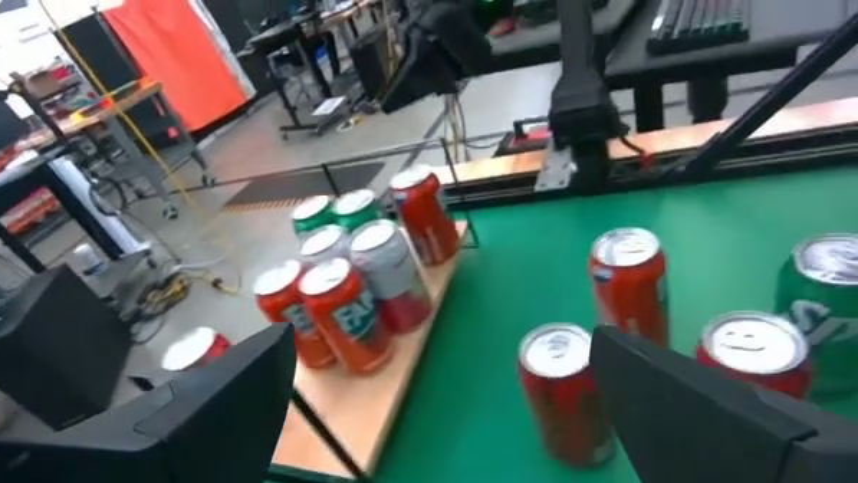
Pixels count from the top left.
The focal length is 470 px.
[request] Suppose a robot must pull the red can at pixel x=753, y=345, not push it, so it ends up further off-centre in the image. Which side of the red can at pixel x=753, y=345 should the gripper hold, right or left?
[reply] right
[request] Nudging the red can at pixel x=753, y=345 sideways with fingers on its right side in the camera's view: away from the gripper or toward the gripper?
[reply] toward the gripper
